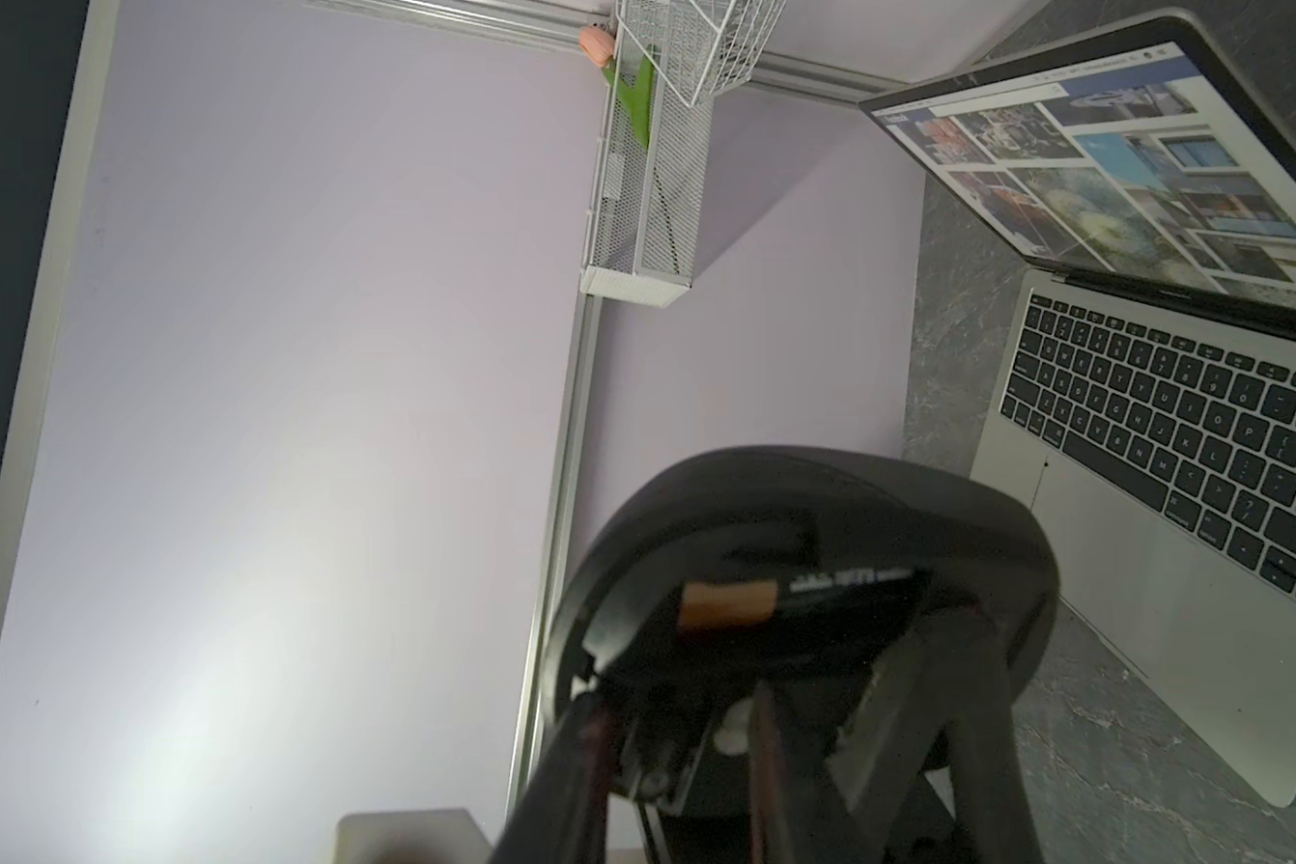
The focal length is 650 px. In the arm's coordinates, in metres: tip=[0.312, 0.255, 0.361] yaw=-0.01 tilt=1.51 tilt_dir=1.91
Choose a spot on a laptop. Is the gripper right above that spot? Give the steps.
Laptop: at (1239, 395)
Spot straight below the gripper: (888, 747)
Offset right in the picture ≈ -0.112 m, after correcting for the viewing angle (in raw pixels, the point is right of the landing spot)
Offset up in the picture ≈ 0.210 m
Picture right, in the arm's axes = (cos(yaw), sin(yaw)) = (cos(-0.01), sin(-0.01)) = (1.000, -0.010)
Picture up, in the arm's axes = (-sin(yaw), cos(yaw)) = (0.010, 1.000)
Move = offset right × picture right + offset up × picture up = -0.112 × (1.000, -0.010) + 0.210 × (0.010, 1.000) = (-0.110, 0.211) m
New position = tip + move = (0.312, 0.255) + (-0.110, 0.211) = (0.202, 0.466) m
Length of the move = √((-0.110)² + 0.211²) = 0.238 m
Lined up (within 0.02 m)? 0.238 ≥ 0.02, so no
